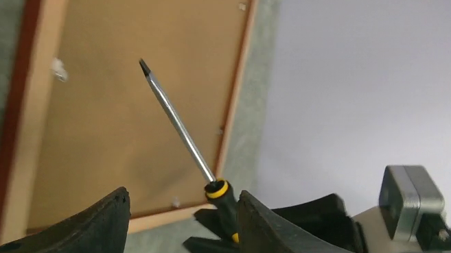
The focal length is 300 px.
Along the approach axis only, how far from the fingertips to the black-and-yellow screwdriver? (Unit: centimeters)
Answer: 3.6 cm
